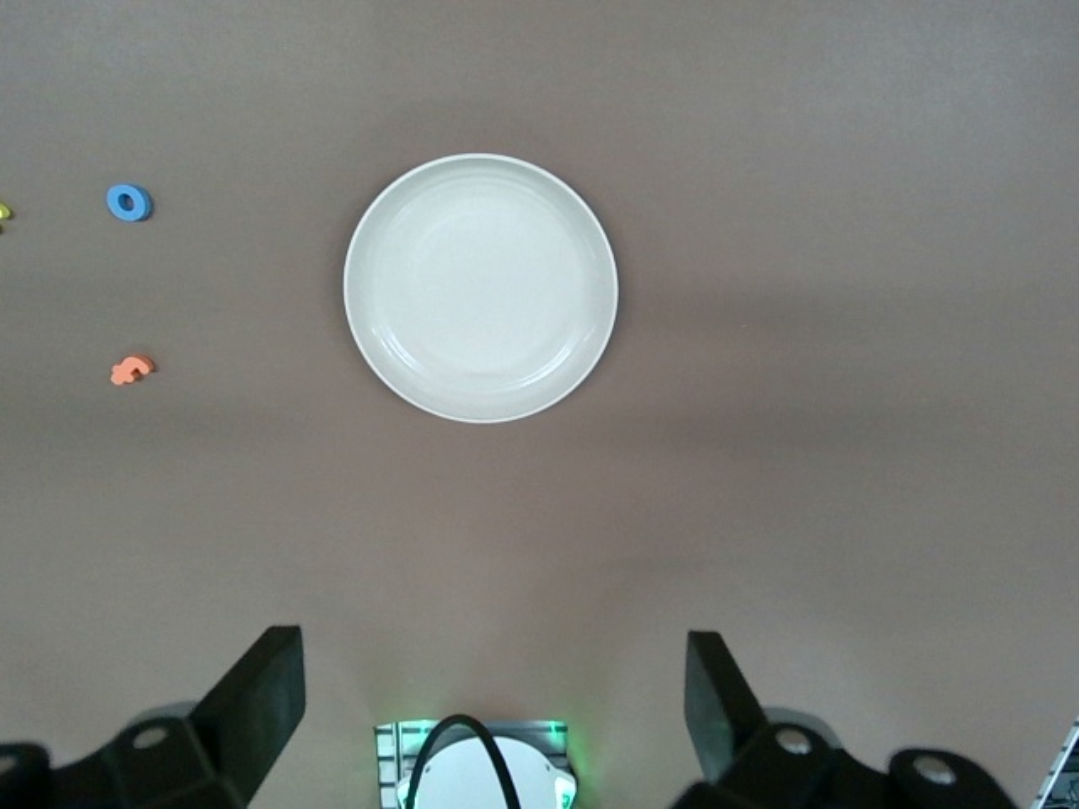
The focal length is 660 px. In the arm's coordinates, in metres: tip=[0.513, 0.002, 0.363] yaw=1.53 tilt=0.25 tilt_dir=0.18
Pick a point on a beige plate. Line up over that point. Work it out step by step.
Beige plate: pixel (481, 287)
Going straight down, the gripper lands at: (498, 319)
Offset right in the picture ≈ -0.013 m
Offset up in the picture ≈ 0.024 m
Picture right, in the arm's axes = (cos(yaw), sin(yaw)) = (cos(1.53), sin(1.53)) = (0.041, 0.999)
Picture up, in the arm's axes = (-sin(yaw), cos(yaw)) = (-0.999, 0.041)
Move = offset right · picture right + offset up · picture up = -0.013 · (0.041, 0.999) + 0.024 · (-0.999, 0.041) = (-0.025, -0.012) m
Target = tip + move = (0.513, 0.002) + (-0.025, -0.012) = (0.488, -0.010) m
Length of the move = √((-0.025)² + (-0.012)²) = 0.028 m
Lined up to begin with (within 0.02 m)? 0.028 ≥ 0.02, so no
